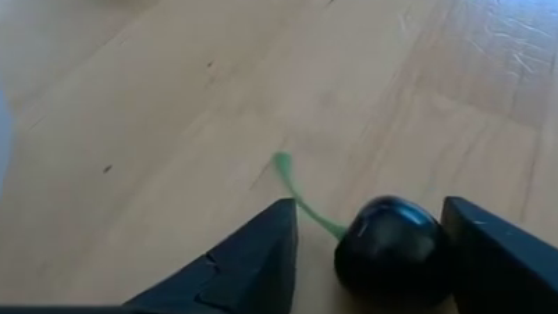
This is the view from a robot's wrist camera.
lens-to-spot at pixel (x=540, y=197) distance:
0.113 m
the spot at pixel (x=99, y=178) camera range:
0.121 m
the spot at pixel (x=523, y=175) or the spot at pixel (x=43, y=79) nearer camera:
the spot at pixel (x=523, y=175)
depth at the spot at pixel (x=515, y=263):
0.070 m
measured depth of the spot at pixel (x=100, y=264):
0.106 m
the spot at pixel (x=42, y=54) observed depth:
0.151 m
